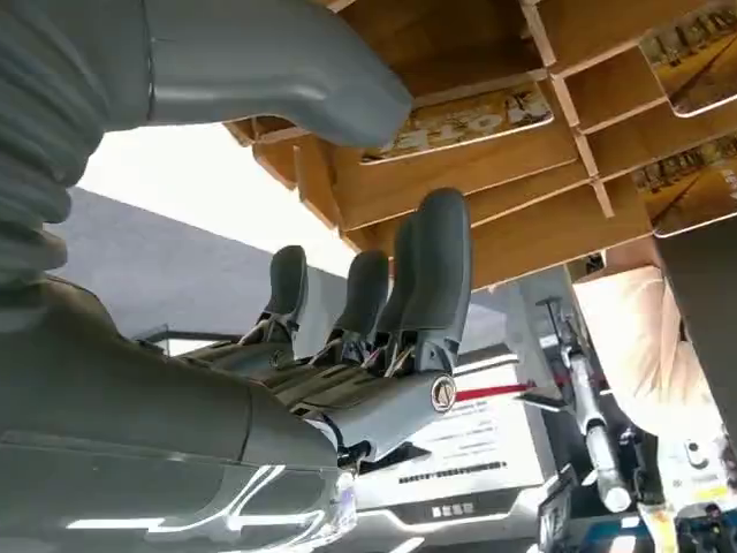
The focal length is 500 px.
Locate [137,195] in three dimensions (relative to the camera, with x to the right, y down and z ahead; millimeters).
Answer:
(-159, -56, 358)

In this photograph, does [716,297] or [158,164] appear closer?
[716,297]

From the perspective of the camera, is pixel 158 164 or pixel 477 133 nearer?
pixel 477 133

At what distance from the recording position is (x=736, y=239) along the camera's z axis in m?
0.204

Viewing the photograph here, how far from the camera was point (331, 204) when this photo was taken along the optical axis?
0.211 metres

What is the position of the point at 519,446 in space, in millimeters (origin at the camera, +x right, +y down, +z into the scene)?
(2045, 2291, 6549)

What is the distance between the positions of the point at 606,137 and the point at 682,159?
0.027 metres

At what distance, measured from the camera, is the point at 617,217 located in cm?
19.7

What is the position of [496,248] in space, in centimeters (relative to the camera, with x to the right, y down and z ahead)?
(5.8, -1.3, 22.1)

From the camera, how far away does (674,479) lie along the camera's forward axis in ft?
5.352

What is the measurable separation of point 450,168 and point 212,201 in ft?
0.796

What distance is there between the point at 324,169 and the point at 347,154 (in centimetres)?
1.3

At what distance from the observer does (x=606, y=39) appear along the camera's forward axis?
0.458ft

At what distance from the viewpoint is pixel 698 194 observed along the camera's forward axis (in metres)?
0.156

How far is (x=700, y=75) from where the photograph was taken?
0.391ft

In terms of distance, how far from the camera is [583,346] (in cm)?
194.5

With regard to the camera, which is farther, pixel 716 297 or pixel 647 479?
pixel 647 479

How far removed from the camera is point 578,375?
1.910 m

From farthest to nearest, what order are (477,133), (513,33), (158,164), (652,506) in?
(652,506)
(158,164)
(513,33)
(477,133)

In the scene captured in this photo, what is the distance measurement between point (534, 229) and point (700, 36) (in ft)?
0.326

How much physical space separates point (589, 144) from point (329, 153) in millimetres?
107

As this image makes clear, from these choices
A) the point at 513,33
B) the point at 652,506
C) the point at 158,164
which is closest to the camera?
the point at 513,33

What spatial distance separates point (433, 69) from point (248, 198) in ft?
0.796
